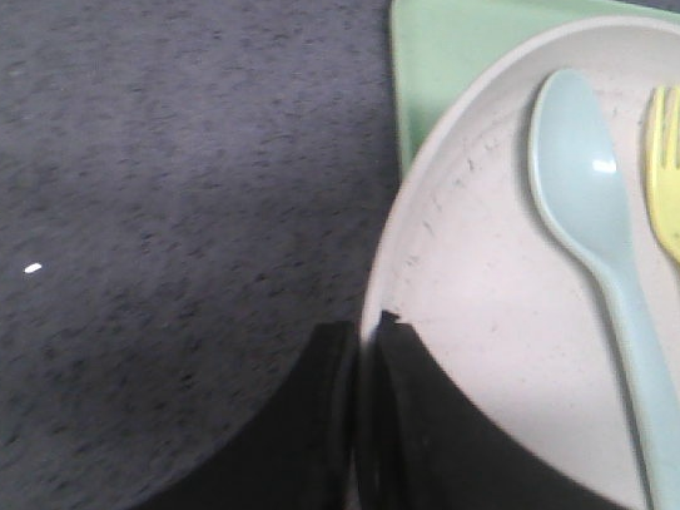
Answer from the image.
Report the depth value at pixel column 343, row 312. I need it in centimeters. Approximately 27.1 centimeters.
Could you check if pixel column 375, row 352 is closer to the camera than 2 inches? nope
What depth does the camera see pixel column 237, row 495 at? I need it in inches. Roughly 2.6 inches.
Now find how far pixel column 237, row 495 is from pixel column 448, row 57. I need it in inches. About 11.8 inches.
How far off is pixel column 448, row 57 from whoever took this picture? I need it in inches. It's about 12.9 inches away.
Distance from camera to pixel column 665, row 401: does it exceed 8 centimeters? yep
